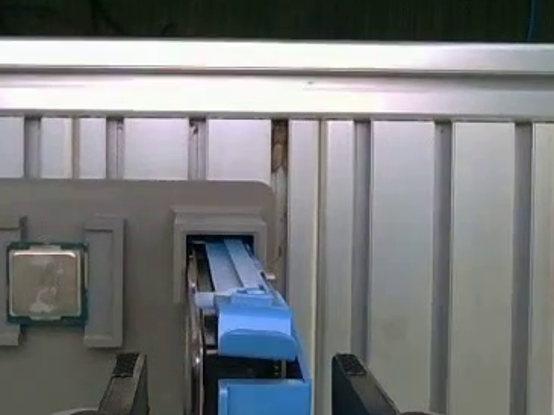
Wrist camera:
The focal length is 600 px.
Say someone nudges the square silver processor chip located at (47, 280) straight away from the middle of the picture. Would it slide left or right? left
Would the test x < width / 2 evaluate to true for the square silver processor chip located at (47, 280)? yes
